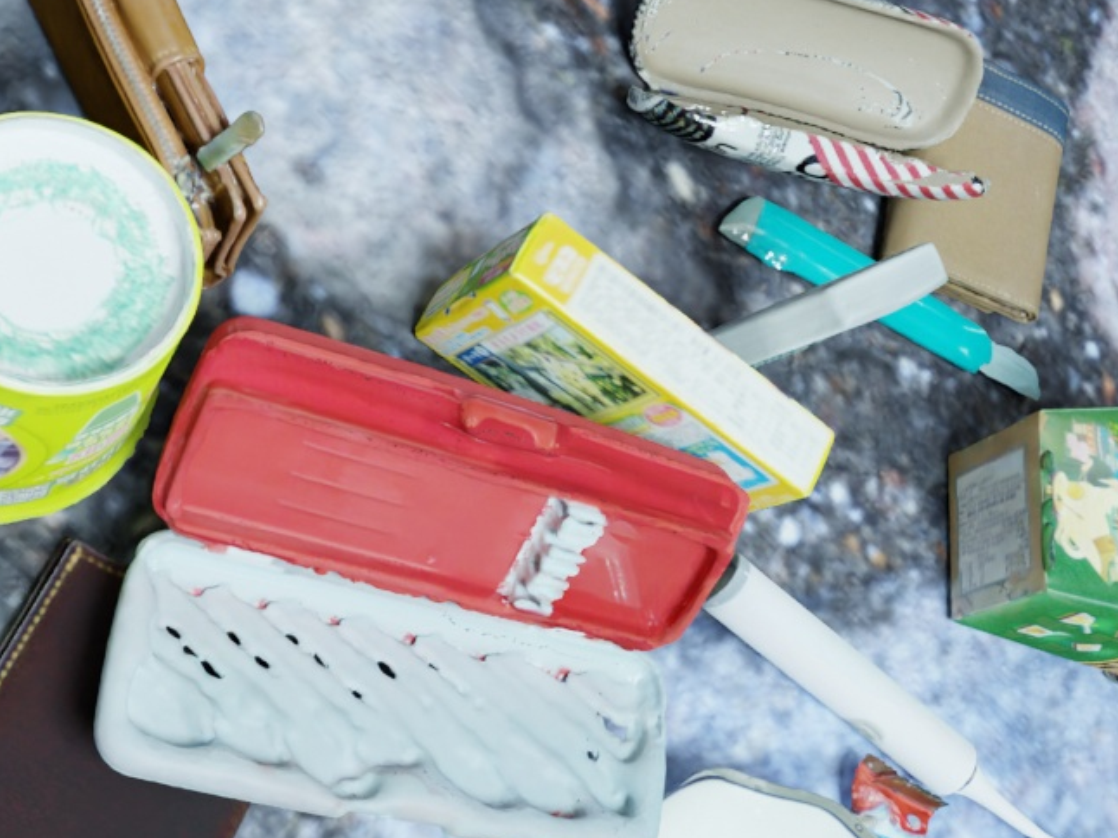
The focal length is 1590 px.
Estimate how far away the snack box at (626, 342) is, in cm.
59.2
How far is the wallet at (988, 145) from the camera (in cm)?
74.8
